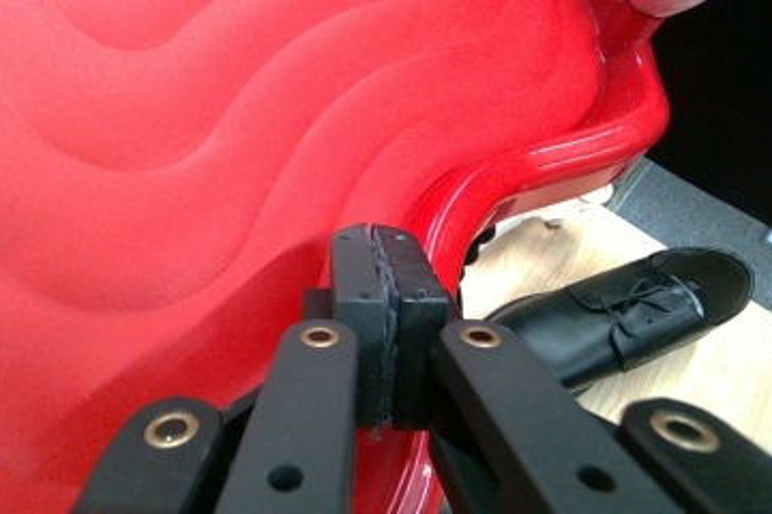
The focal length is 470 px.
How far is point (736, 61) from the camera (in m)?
1.077
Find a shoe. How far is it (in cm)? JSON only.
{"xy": [605, 324], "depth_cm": 39.3}
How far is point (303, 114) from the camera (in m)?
0.131
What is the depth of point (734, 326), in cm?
49.1
